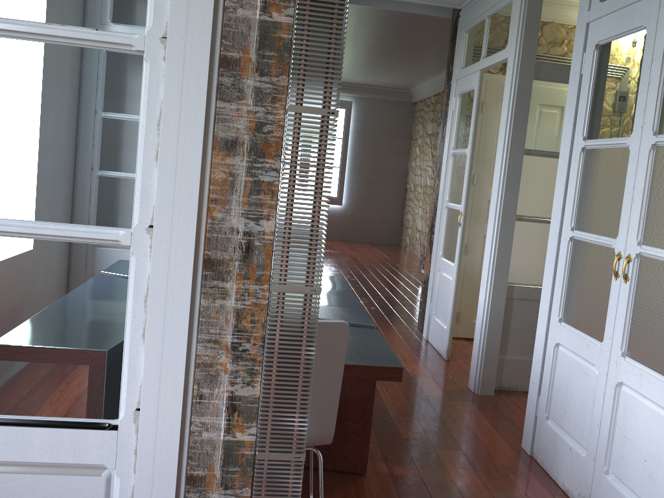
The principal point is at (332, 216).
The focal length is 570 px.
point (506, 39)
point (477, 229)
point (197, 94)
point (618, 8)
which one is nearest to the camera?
point (197, 94)

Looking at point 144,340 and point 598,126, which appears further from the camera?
point 598,126

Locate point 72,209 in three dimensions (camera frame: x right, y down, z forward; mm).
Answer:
(-579, -17, 1282)

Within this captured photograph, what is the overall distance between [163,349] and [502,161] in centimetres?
282

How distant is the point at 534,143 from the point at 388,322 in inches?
90.7

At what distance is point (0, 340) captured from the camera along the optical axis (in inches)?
50.9

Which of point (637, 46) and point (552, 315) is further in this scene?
point (552, 315)

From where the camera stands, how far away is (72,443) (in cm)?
132

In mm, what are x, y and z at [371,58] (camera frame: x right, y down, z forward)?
(567, -2286, 8297)

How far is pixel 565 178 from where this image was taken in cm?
284

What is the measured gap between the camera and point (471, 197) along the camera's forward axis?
490 centimetres

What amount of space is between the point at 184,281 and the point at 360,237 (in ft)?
32.6

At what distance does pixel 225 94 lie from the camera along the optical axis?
4.13 ft

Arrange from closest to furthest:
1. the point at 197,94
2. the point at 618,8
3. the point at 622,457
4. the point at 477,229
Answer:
1. the point at 197,94
2. the point at 622,457
3. the point at 618,8
4. the point at 477,229

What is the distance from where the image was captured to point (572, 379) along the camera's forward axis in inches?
105

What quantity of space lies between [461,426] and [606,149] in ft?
5.56

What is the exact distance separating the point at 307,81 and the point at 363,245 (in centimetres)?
953

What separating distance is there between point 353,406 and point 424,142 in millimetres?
8017

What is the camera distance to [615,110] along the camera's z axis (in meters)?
2.52

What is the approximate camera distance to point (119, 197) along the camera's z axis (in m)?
1.29

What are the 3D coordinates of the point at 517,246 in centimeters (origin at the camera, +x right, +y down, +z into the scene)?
(122, 20, 378)

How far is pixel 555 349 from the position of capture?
2.82 meters

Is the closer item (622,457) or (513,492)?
(622,457)
